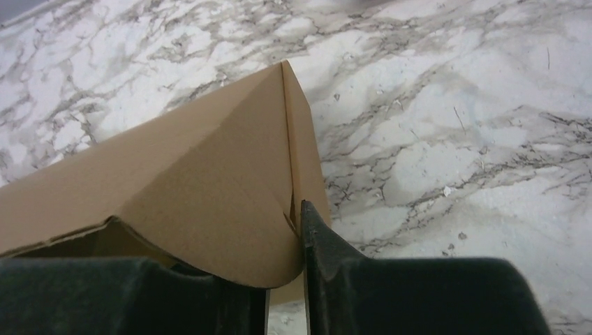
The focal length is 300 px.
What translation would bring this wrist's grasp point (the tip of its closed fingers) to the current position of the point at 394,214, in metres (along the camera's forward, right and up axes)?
(0.107, 0.087, -0.020)

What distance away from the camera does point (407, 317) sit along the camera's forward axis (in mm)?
30

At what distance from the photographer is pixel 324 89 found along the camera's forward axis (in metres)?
0.305

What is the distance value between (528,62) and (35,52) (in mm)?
681

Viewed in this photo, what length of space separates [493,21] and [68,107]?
535mm

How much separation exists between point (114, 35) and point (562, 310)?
1.923 feet

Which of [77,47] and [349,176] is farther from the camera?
[77,47]

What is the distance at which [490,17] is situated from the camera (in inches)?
10.59

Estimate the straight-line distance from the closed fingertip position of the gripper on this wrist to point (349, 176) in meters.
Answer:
0.138

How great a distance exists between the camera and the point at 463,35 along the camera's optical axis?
0.273m

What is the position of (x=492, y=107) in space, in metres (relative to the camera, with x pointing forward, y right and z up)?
(0.251, 0.163, 0.051)

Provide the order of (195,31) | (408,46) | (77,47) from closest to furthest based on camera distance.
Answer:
(408,46), (195,31), (77,47)

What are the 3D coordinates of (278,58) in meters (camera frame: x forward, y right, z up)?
(0.333, -0.022, 0.122)

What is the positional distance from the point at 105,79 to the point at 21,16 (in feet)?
0.966

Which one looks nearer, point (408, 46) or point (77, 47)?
point (408, 46)

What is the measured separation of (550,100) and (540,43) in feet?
0.169

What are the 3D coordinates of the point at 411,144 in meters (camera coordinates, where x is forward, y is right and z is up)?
(0.266, 0.100, 0.022)

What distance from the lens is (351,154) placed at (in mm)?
281

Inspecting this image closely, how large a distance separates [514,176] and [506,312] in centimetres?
25.2

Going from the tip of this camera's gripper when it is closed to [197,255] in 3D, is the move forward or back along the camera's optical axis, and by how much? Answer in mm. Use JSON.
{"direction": "back", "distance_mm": 73}

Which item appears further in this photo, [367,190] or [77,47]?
[77,47]

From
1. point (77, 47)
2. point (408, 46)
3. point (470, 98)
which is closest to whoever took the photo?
point (470, 98)

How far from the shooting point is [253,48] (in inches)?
13.71

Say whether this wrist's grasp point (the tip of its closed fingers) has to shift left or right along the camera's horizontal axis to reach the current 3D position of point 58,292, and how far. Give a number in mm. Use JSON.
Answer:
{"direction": "left", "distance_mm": 20}

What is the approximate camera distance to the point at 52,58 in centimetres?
47.7

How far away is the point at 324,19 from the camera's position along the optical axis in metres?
0.326

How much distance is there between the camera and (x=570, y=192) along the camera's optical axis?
220mm
